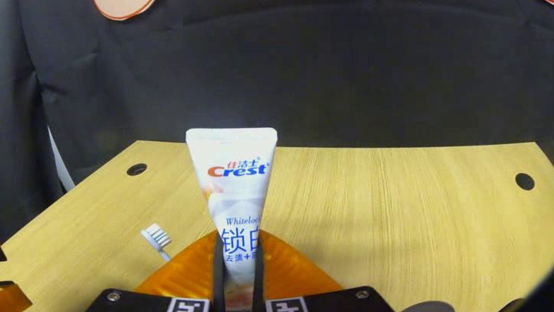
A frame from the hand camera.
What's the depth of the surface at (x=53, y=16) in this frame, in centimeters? Around 41.1 cm
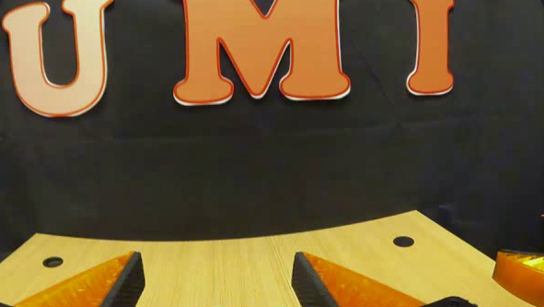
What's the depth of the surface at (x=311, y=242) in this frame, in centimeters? Around 66.4 cm
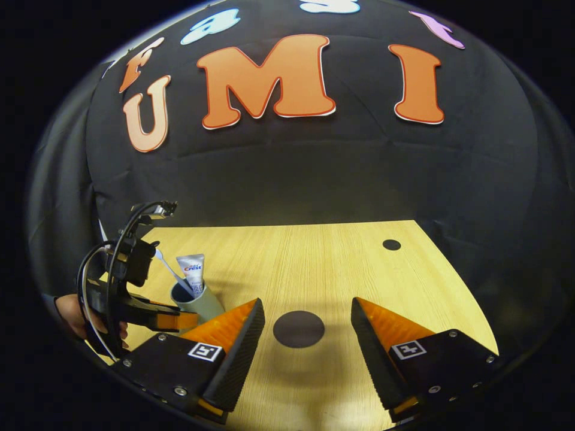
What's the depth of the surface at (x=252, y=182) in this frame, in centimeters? Around 56.8 cm
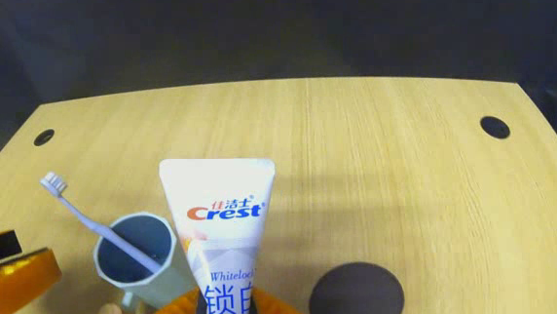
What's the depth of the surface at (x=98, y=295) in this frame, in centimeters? Around 26.6 cm
